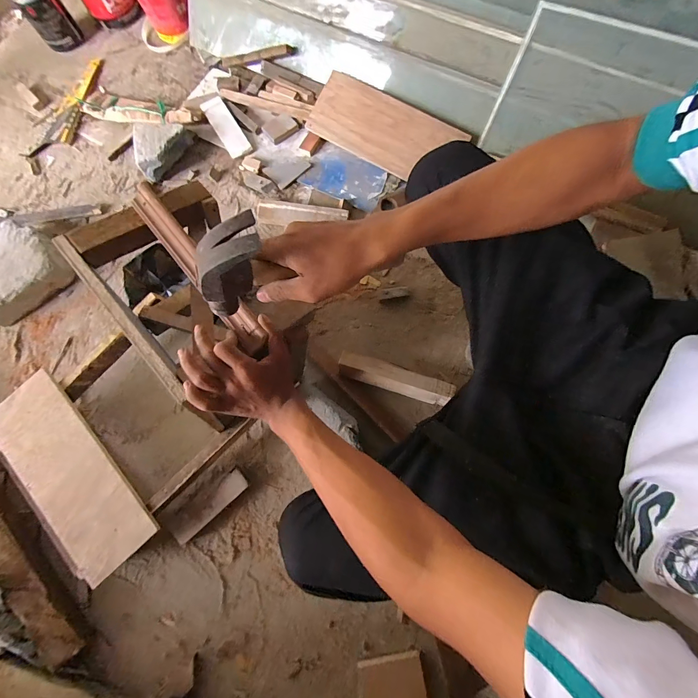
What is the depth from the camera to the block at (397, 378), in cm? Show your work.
Edge pixels: (338, 360), (451, 398)
Physical size across the view ~ 24.8 cm
Size in pixels = sqrt((451 - 338)**2 + (398 - 360)**2) = 119 px
Focal length ~ 330 px
Depth = focal length * physical size / size in pixels = 330 * 24.8 / 119 = 68.8 cm
